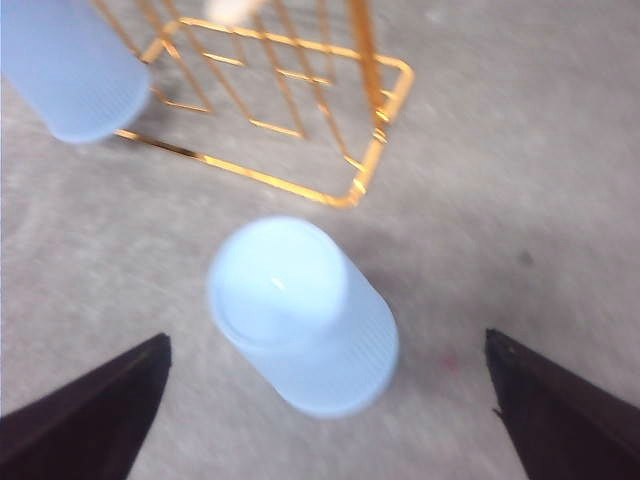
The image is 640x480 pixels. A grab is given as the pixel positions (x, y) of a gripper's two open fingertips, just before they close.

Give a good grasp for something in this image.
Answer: [[240, 381], [372, 259]]

